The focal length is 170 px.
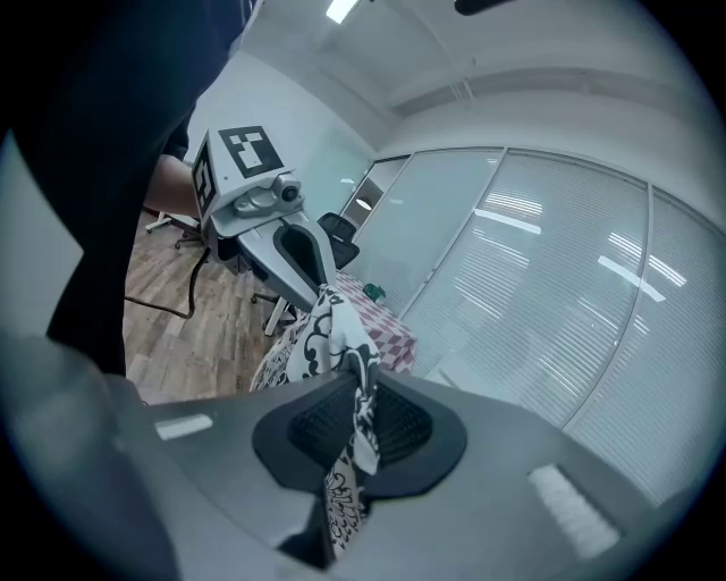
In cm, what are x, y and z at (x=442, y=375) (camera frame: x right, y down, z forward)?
(40.4, 45.0, 79.5)

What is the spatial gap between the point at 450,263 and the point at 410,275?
0.305 meters

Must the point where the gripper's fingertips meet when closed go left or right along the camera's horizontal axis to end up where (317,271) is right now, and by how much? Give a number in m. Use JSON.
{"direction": "left", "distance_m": 0.044}

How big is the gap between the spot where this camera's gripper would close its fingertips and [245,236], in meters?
0.139

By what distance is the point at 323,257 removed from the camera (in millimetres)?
184

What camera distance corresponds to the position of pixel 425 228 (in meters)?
1.250

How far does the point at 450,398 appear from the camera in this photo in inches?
2.49

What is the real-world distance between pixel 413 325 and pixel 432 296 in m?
0.227

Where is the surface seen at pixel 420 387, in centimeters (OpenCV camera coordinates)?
(2.9, 5.1, 8.0)

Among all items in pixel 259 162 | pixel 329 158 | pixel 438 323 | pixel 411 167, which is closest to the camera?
pixel 259 162

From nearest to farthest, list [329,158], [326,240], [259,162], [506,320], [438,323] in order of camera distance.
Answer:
[259,162] < [326,240] < [506,320] < [438,323] < [329,158]

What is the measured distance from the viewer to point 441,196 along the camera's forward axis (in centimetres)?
122.2

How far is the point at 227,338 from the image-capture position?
1.023 meters

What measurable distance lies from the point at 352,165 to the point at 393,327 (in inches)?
98.16

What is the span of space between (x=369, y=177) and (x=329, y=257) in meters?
2.766

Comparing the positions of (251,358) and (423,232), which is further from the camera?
(423,232)

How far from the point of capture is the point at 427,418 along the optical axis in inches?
2.18

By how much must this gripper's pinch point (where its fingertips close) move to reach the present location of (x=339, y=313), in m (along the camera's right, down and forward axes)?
(-0.012, -0.035, 0.019)

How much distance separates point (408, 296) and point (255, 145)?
116.0 cm

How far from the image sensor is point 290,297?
0.491ft

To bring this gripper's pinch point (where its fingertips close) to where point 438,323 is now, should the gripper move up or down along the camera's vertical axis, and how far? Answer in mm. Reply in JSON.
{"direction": "down", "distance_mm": 161}

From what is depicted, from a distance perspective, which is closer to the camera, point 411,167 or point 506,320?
point 506,320

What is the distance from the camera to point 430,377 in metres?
0.834

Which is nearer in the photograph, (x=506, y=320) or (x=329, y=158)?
(x=506, y=320)

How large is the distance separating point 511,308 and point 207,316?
6.569 ft

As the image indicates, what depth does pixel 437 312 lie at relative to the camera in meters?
1.015

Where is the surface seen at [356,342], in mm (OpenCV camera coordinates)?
(-6, 36, 112)
